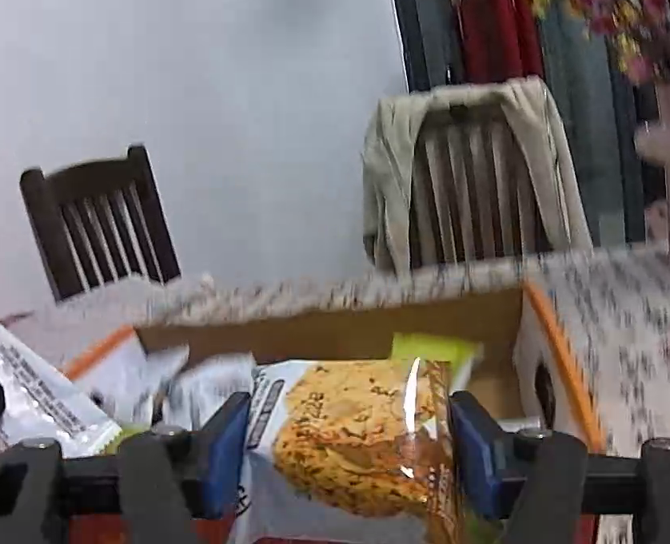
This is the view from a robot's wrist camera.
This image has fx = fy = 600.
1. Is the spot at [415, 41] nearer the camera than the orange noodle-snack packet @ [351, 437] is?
No.
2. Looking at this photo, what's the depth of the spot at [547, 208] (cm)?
135 cm.
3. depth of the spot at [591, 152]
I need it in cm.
205 cm.
